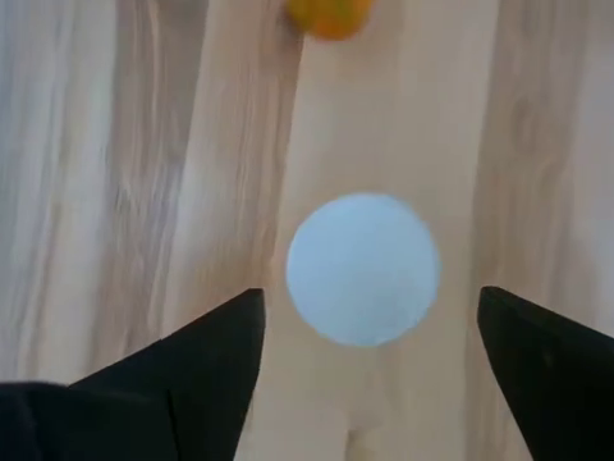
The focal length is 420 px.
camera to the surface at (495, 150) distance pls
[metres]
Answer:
0.192
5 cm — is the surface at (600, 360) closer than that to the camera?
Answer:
nope
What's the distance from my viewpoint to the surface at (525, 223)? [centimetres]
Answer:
19.2
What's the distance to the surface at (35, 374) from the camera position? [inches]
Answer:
7.5
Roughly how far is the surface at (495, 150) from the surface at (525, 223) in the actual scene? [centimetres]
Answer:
3.8
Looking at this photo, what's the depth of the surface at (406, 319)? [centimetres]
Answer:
12.0
